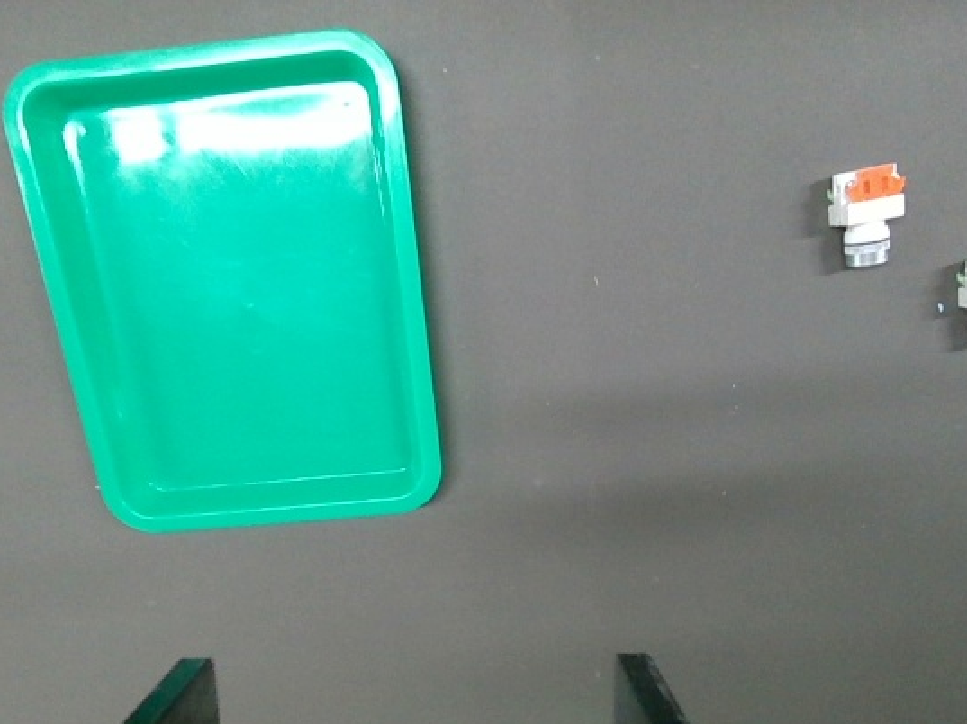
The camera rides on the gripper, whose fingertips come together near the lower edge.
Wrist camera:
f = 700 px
fingers to the green tray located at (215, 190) how far
Measure in centimeters. Number only.
44.1
